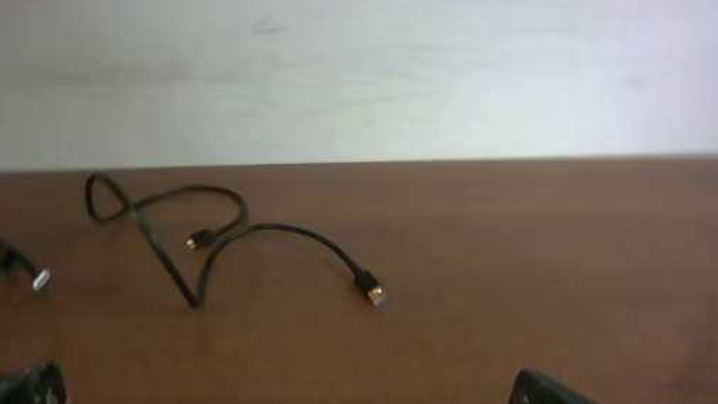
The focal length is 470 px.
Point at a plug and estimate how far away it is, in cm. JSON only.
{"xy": [367, 283], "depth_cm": 38.4}
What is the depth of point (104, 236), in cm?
48.2
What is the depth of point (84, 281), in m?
0.415
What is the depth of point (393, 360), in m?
0.325
